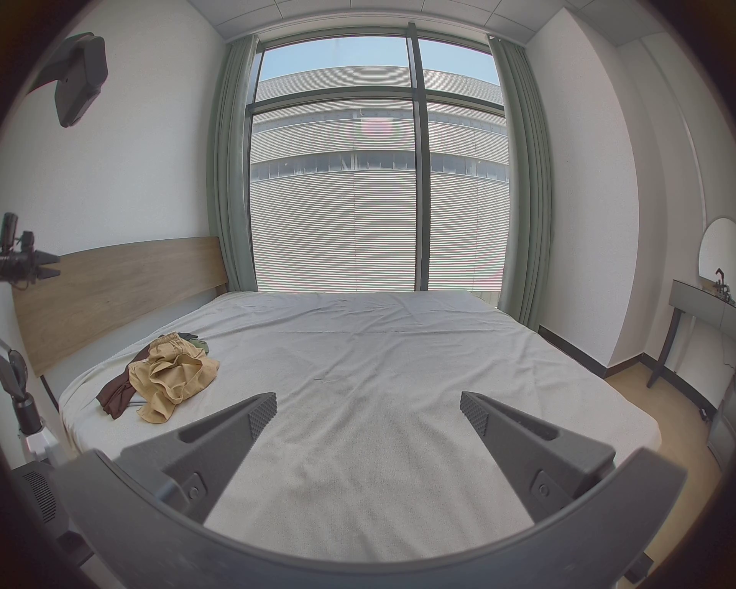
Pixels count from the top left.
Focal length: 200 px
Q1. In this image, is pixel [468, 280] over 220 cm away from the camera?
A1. No.

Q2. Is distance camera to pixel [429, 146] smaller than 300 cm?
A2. Yes.

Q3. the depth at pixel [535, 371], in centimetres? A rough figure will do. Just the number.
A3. 49

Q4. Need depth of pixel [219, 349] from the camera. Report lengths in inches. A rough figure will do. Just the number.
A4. 26

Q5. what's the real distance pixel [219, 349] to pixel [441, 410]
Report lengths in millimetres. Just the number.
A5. 805

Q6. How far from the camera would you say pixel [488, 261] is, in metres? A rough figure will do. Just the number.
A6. 1.43

